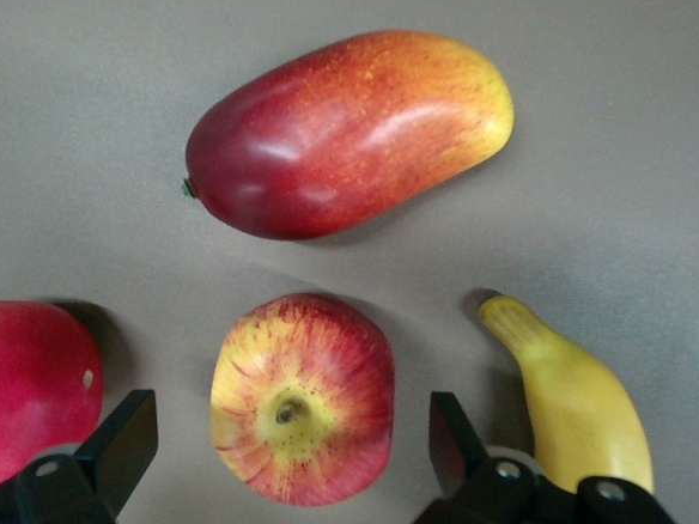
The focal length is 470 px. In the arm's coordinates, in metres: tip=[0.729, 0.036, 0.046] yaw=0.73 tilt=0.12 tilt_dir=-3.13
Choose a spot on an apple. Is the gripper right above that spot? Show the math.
Apple: at (301, 397)
Going straight down, the gripper lands at: (293, 417)
Error right in the picture ≈ 0.004 m
Error up in the picture ≈ 0.012 m
Picture right, in the arm's axes = (cos(yaw), sin(yaw)) = (cos(0.73), sin(0.73)) = (0.745, 0.667)
Picture up, in the arm's axes = (-sin(yaw), cos(yaw)) = (-0.667, 0.745)
Move = error right × picture right + error up × picture up = 0.004 × (0.745, 0.667) + 0.012 × (-0.667, 0.745) = (-0.005, 0.012) m
Goal = tip + move = (0.729, 0.036) + (-0.005, 0.012) = (0.724, 0.048) m
Length of the move = √((-0.005)² + 0.012²) = 0.013 m
Lined up (within 0.02 m)? 0.013 < 0.02, so yes
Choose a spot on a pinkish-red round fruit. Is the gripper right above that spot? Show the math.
Pinkish-red round fruit: at (7, 385)
Going straight down, the gripper lands at: (293, 417)
Error right in the picture ≈ -0.101 m
Error up in the picture ≈ 0.013 m
Picture right, in the arm's axes = (cos(yaw), sin(yaw)) = (cos(0.73), sin(0.73)) = (0.745, 0.667)
Picture up, in the arm's axes = (-sin(yaw), cos(yaw)) = (-0.667, 0.745)
Move = error right × picture right + error up × picture up = -0.101 × (0.745, 0.667) + 0.013 × (-0.667, 0.745) = (-0.084, -0.058) m
Goal = tip + move = (0.729, 0.036) + (-0.084, -0.058) = (0.645, -0.022) m
Length of the move = √((-0.084)² + (-0.058)²) = 0.102 m
Lined up (within 0.02 m)? 0.102 ≥ 0.02, so no
